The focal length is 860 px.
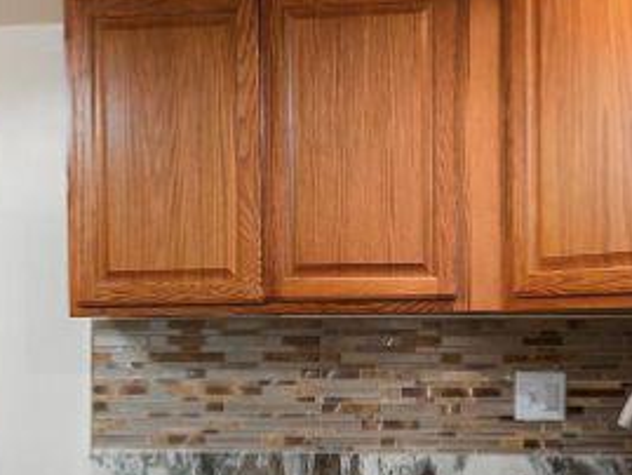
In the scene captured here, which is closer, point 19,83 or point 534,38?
point 534,38

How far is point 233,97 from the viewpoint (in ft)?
6.87

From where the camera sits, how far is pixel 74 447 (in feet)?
7.65

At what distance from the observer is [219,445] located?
2349 millimetres

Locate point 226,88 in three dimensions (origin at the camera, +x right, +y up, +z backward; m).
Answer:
(-0.22, 0.36, -2.10)

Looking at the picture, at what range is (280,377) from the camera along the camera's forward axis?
93.3 inches

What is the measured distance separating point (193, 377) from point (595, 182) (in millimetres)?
1158

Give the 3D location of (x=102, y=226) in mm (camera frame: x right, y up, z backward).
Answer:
(-529, 25, -2075)

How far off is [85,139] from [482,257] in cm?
100

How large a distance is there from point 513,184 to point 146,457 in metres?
1.21

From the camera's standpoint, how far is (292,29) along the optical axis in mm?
2103

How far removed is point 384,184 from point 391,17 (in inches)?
15.7

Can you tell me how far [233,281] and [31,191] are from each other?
28.8 inches

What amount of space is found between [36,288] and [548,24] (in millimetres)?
1489

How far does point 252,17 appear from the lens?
210cm

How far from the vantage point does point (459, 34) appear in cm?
210

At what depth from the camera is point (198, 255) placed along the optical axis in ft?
6.79

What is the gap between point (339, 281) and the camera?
2065 millimetres

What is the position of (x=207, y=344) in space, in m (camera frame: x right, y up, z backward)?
(-0.31, -0.30, -2.38)
